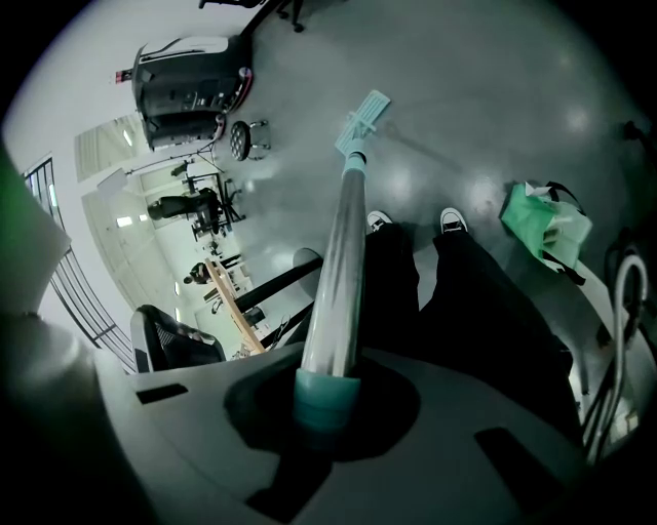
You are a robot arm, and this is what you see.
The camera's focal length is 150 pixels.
Operator: Along the camera's optical axis, how much farther is the surface at 274,151 than the surface at 214,353?
Robot: 93.2 cm farther.
Operator: What's the depth of the surface at 266,279 in this frame?
Robot: I'd say 256.6 cm.
Operator: Straight-line distance, the surface at 214,353 to the surface at 411,232?
Robot: Roughly 85.0 cm.
Operator: Say the depth of the surface at 185,252.
Robot: Maybe 552.7 cm.
Operator: Assess if the surface at 411,232 is at a larger distance from the camera than the surface at 333,209.
Robot: No
